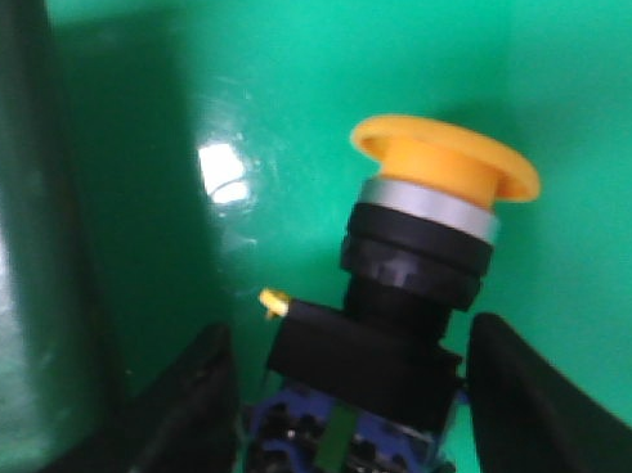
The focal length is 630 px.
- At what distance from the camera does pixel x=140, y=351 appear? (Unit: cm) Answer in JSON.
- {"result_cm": 17.6}
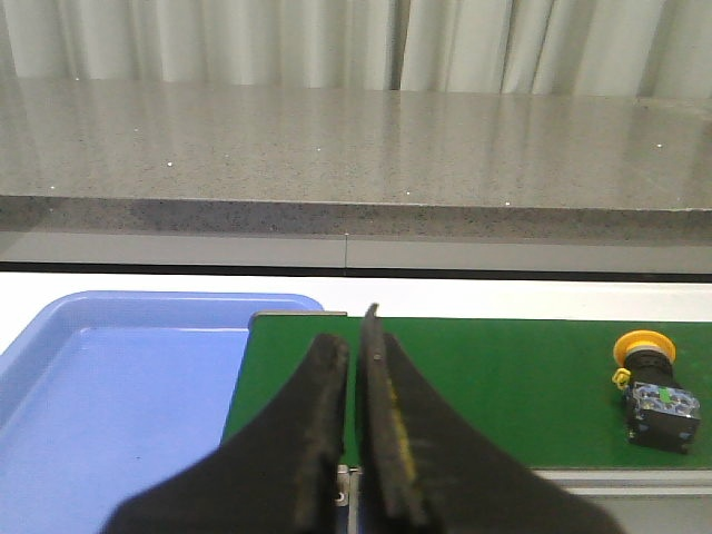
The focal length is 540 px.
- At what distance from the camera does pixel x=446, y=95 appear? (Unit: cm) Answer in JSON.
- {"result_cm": 113.8}
